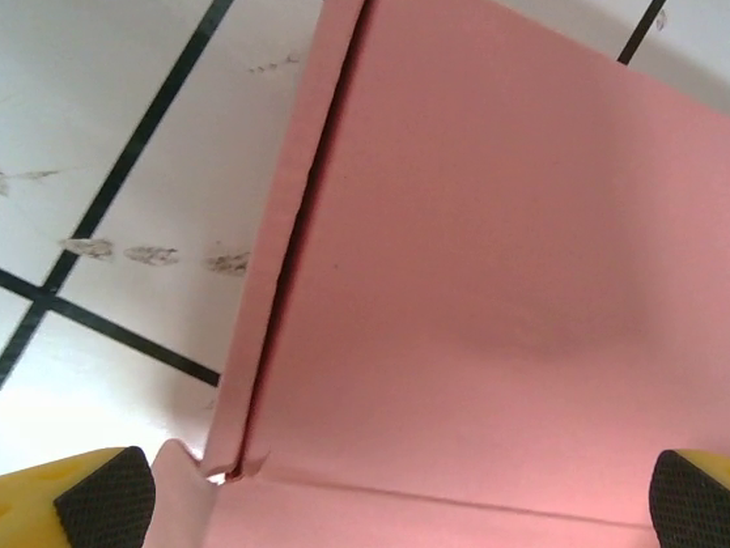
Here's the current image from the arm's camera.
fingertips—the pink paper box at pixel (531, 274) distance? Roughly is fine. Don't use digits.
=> five centimetres
